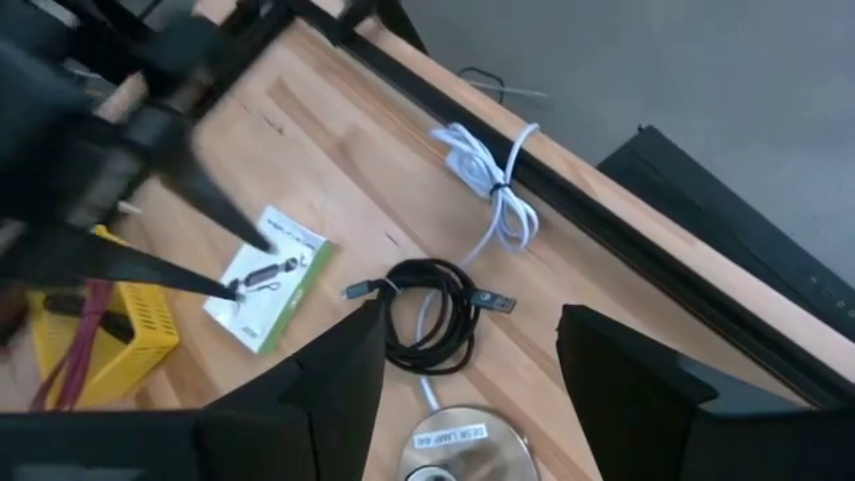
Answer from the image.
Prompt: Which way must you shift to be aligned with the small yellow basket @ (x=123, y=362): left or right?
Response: From what I can see, left.

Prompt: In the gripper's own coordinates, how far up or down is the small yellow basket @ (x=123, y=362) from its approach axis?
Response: You'd move 185 mm down.

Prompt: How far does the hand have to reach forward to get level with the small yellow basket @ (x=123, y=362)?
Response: About 232 mm.

